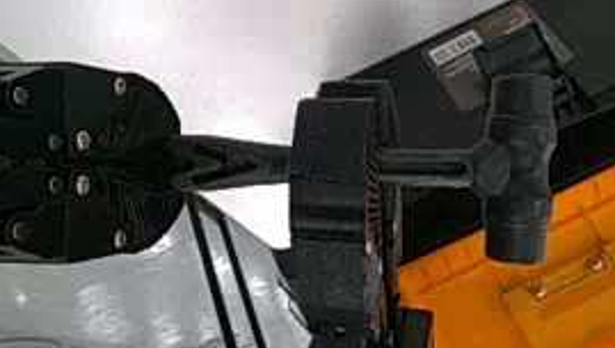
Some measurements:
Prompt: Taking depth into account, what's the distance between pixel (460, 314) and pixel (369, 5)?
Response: 35.1 centimeters

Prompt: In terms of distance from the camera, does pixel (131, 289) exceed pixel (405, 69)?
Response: yes

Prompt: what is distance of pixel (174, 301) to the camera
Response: 274.7 centimeters

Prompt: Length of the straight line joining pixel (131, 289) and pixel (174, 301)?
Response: 36.0 centimeters

